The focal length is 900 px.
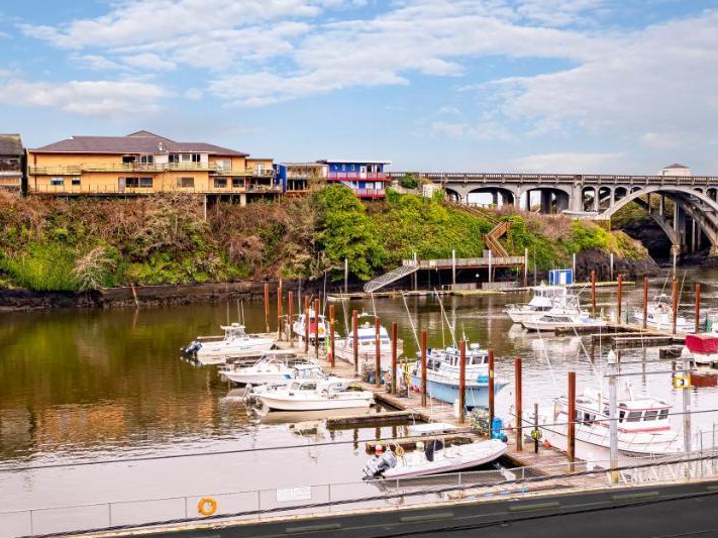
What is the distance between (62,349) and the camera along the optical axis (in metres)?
63.3

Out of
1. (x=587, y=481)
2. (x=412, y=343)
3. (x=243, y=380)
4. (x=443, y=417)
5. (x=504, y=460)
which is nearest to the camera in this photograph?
(x=587, y=481)

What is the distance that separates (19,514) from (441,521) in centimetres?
1480

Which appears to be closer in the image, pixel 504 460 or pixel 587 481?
pixel 587 481

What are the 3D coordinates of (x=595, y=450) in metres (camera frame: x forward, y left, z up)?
(35.30, -9.14, -7.04)

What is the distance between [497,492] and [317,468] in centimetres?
919

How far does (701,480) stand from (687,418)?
3.08 meters

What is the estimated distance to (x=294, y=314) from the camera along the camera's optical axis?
78278 millimetres

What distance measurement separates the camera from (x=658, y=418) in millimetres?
35613

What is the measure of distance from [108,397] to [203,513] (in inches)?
952

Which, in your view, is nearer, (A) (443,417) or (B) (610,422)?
(B) (610,422)

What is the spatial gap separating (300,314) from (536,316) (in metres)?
20.0

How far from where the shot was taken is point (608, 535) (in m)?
22.3

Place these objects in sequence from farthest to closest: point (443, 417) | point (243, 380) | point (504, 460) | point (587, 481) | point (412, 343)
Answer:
point (412, 343), point (243, 380), point (443, 417), point (504, 460), point (587, 481)

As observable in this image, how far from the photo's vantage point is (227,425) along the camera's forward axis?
41708 mm

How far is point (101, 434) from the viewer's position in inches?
1580

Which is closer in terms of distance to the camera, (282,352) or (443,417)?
(443,417)

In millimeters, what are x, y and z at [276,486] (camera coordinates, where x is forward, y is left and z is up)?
(32771, 3000, -7857)

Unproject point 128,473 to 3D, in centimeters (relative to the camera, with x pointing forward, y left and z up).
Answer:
(3416, 871, -776)

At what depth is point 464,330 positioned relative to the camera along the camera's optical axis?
69.9m

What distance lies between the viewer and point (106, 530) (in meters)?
22.9

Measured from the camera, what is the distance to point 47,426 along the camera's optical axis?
4177 cm

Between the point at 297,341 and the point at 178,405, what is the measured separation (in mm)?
17826
